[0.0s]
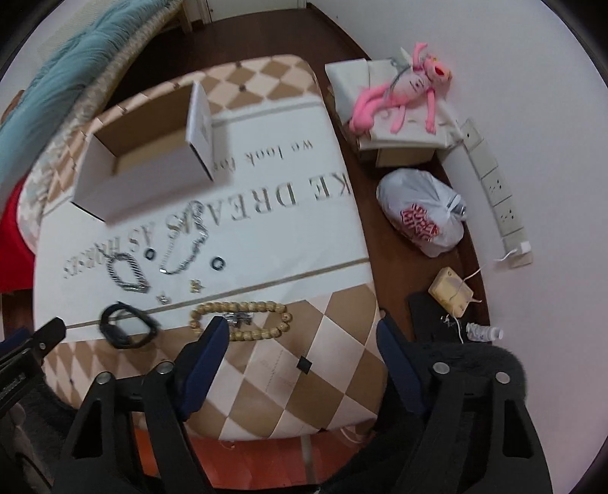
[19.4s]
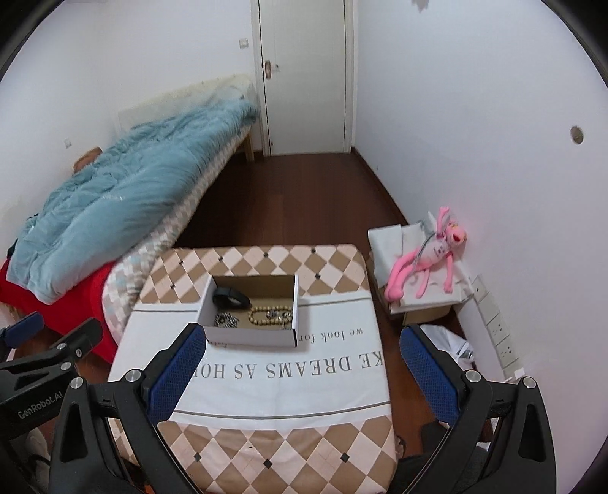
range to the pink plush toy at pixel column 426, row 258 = 834 millimeters
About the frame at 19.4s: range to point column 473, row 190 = 658 millimeters
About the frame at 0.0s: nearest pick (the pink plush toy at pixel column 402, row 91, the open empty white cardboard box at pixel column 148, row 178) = The open empty white cardboard box
